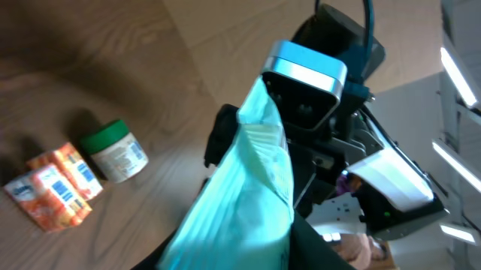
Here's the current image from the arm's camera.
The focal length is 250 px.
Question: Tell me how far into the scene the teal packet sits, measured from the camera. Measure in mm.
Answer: 73 mm, roughly.

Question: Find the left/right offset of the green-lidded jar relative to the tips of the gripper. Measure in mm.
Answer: 186 mm to the left or so.

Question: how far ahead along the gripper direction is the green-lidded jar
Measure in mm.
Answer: It's 236 mm.

